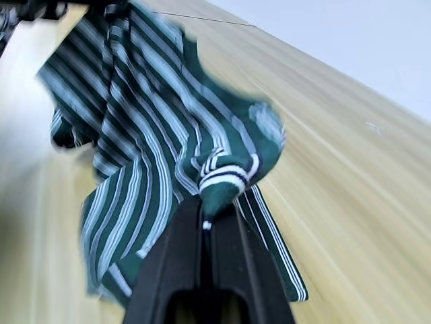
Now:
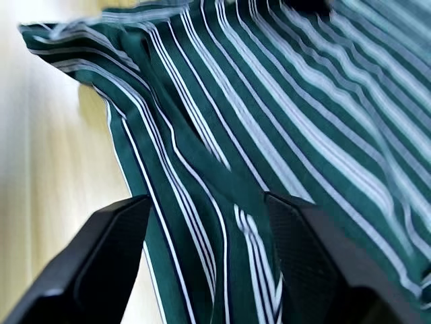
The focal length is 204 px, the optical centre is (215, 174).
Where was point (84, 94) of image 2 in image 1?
[82, 158]
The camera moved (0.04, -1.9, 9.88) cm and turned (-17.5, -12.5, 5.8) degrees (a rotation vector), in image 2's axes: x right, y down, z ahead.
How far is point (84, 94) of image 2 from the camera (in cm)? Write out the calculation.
Same point in image 1: (82, 158)
Lens distortion: small
With the camera's turn undone = (82, 158) rotated by (17.5, 12.5, -5.8) degrees = (129, 108)
Parallax in x = 129 - 84 = 45 px
Pixels from centre = 129 - 215 = -86 px
Depth = (focal length · move right - pixels from centre · move ahead) / parallax = (204 · 0.04 - (-86) · 9.88) / 45 = (8.16 - (-849.68)) / 45 = 857.84 / 45 = 19.1 cm
